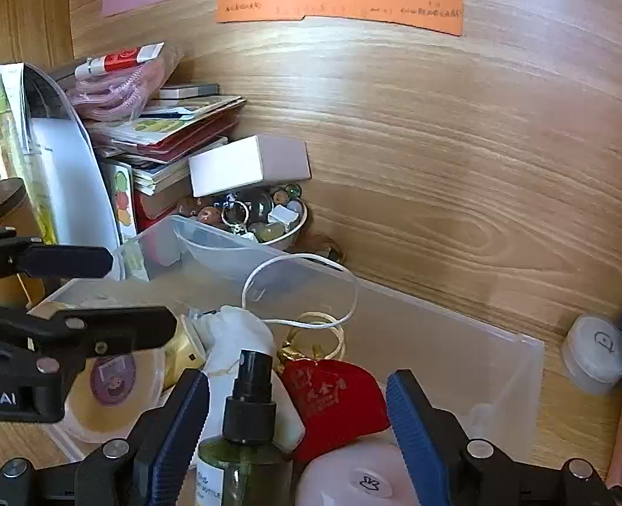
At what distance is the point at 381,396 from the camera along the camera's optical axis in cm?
16.1

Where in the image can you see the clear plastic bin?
(477, 357)

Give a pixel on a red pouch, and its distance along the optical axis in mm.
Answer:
(336, 398), 162 mm

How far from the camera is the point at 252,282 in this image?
238 mm

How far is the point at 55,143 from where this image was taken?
0.27 metres

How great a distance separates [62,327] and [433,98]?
261 mm

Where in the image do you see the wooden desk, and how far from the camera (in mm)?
(477, 180), 252 mm

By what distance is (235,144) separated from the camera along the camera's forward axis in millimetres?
254

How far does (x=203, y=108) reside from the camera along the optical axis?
0.875 feet

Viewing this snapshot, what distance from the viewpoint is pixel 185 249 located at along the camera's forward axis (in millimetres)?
274

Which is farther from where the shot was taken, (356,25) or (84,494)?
(356,25)

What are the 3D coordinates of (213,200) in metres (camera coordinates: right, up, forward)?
(-0.082, 0.046, 0.301)

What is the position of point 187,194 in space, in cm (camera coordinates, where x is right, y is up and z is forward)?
(-10.8, 5.2, 30.5)

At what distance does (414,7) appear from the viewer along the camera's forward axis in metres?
0.21

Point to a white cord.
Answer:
(301,286)

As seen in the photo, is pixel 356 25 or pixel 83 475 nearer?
pixel 83 475

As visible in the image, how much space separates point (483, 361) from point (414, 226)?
144 mm

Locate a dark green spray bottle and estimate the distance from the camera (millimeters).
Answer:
(242, 498), 114 millimeters

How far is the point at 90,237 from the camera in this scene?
1.017 ft

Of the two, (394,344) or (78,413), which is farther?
(394,344)

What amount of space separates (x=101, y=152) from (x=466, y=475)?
30.6cm
